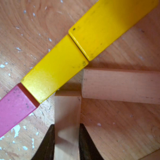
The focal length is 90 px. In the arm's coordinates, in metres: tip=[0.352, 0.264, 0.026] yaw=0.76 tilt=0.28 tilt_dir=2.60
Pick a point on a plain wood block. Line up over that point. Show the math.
Plain wood block: pixel (67, 109)
Going straight down, the gripper lands at: (67, 129)
Gap right in the picture ≈ 0.000 m
Gap up in the picture ≈ 0.025 m
Picture right, in the arm's axes = (cos(yaw), sin(yaw)) = (cos(0.76), sin(0.76)) = (0.725, 0.689)
Picture up, in the arm's axes = (-sin(yaw), cos(yaw)) = (-0.689, 0.725)
Move = gap right · picture right + gap up · picture up = 0.000 · (0.725, 0.689) + 0.025 · (-0.689, 0.725) = (-0.017, 0.018) m
New position = tip + move = (0.352, 0.264) + (-0.017, 0.018) = (0.335, 0.282) m
Length of the move = √((-0.017)² + 0.018²) = 0.025 m
Lined up to begin with (within 0.02 m)? 0.025 ≥ 0.02, so no
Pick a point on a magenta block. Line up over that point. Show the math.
Magenta block: pixel (8, 112)
Going straight down, the gripper lands at: (67, 129)
Gap right in the picture ≈ -0.060 m
Gap up in the picture ≈ 0.020 m
Picture right, in the arm's axes = (cos(yaw), sin(yaw)) = (cos(0.76), sin(0.76)) = (0.725, 0.689)
Picture up, in the arm's axes = (-sin(yaw), cos(yaw)) = (-0.689, 0.725)
Move = gap right · picture right + gap up · picture up = -0.060 · (0.725, 0.689) + 0.020 · (-0.689, 0.725) = (-0.057, -0.027) m
New position = tip + move = (0.352, 0.264) + (-0.057, -0.027) = (0.295, 0.237) m
Length of the move = √((-0.057)² + (-0.027)²) = 0.063 m
Lined up to begin with (within 0.02 m)? 0.063 ≥ 0.02, so no
